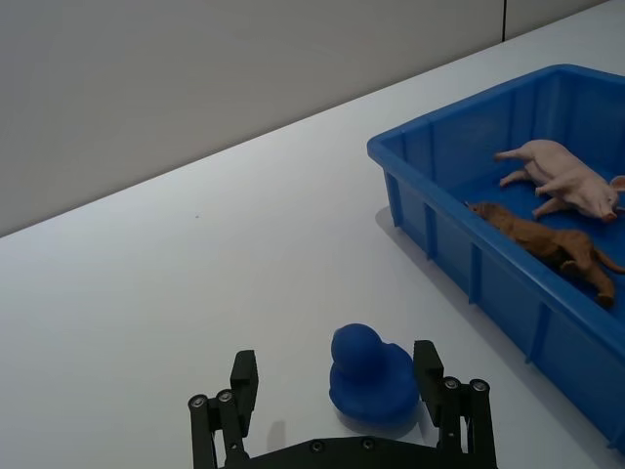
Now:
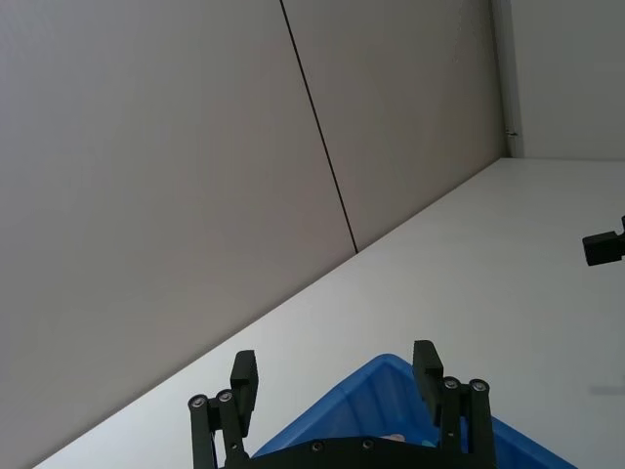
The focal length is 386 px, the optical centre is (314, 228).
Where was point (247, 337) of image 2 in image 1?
[377, 95]
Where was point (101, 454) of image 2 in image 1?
[242, 156]
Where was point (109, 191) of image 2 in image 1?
out of view
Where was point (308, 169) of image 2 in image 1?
out of view
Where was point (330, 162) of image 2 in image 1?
out of view
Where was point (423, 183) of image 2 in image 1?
out of view
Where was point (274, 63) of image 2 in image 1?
out of view
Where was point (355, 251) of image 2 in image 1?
[501, 41]
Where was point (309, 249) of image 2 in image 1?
[454, 22]
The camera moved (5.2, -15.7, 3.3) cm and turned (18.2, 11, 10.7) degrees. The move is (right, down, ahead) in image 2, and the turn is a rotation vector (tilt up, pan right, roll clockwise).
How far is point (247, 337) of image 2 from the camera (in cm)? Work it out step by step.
In image 1: (377, 95)
Lens distortion: small
With the camera's turn undone = (377, 95) rotated by (-18.2, -11, -10.7) degrees = (288, 221)
Parallax in y = 221 - 337 = -116 px
Pixels from centre = 221 - 228 = -7 px
Depth = (focal length · move down - pixels from centre · move ahead) / parallax = (386 · (-15.7) - (-7) · 3.3) / (-116) = (-6060.2 - (-23.1)) / (-116) = -6037.1 / (-116) = 52.0 cm
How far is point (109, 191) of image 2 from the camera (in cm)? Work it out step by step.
In image 1: out of view, so can't triangulate
Estimated depth ≈ 42.2 cm
